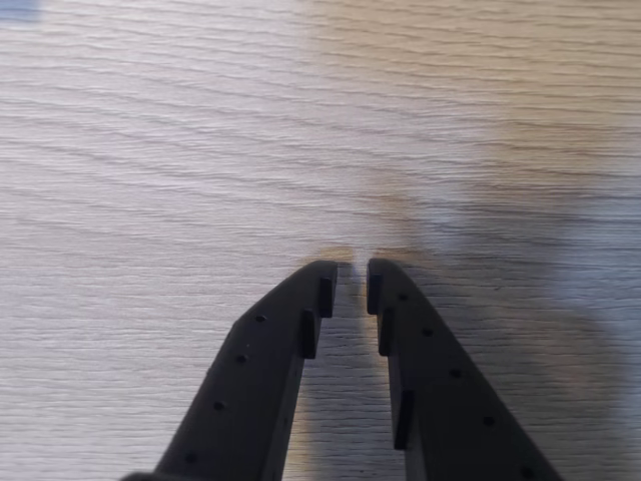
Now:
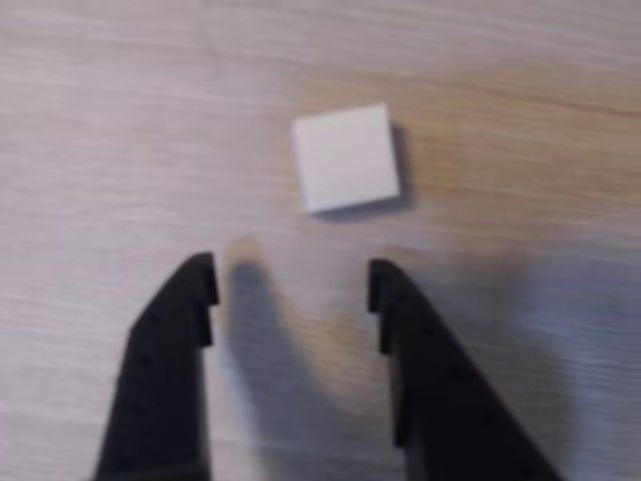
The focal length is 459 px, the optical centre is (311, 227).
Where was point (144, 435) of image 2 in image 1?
on the gripper
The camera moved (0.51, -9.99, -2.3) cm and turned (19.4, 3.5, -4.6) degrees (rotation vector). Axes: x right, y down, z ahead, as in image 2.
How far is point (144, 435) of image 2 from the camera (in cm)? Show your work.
In image 1: it moves with the camera, so can't triangulate
Depth by eye ≈ 6.7 cm
